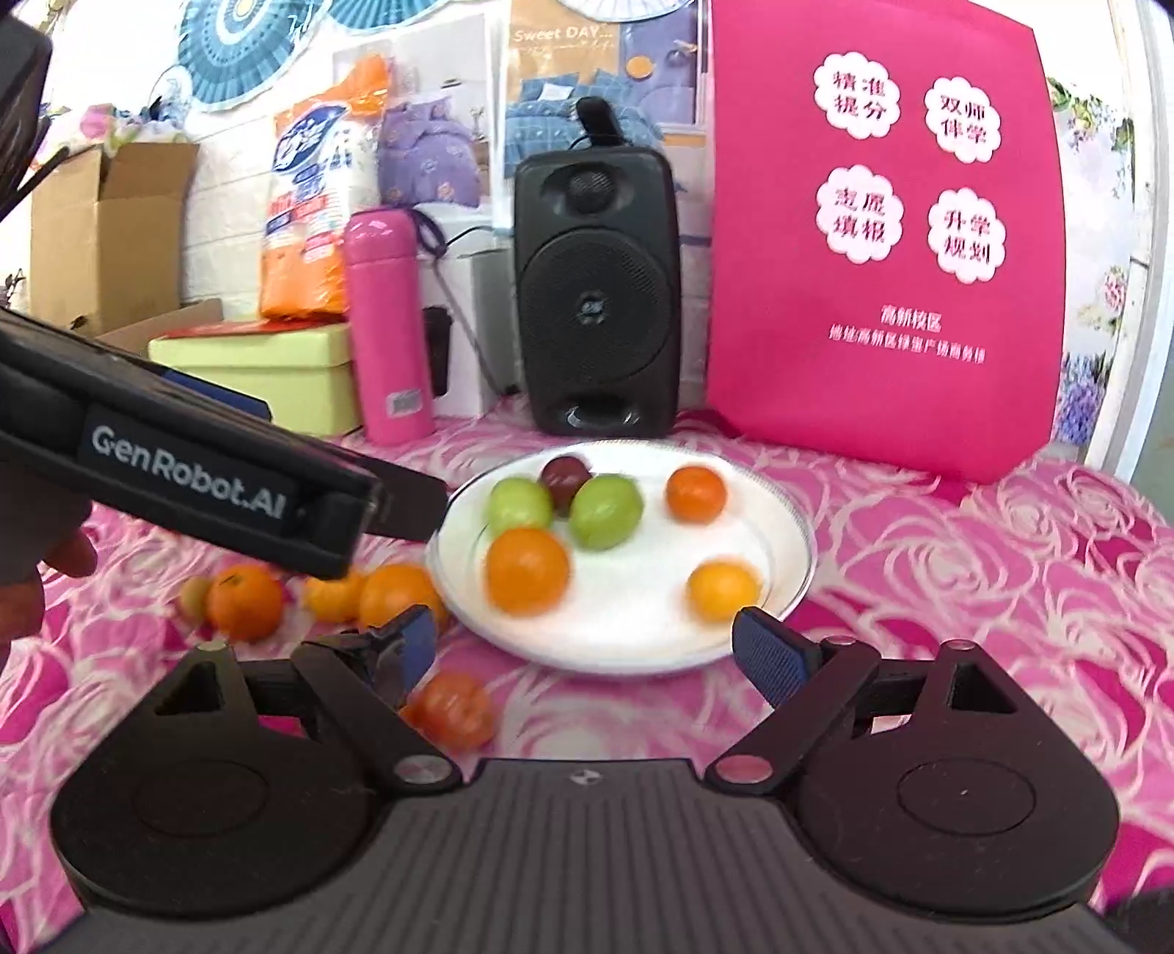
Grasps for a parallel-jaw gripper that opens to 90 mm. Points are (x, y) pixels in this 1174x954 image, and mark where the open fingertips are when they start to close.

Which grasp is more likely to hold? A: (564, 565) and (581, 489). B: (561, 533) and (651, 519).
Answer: B

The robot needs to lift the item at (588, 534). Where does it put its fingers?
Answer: [[554, 525], [660, 526]]

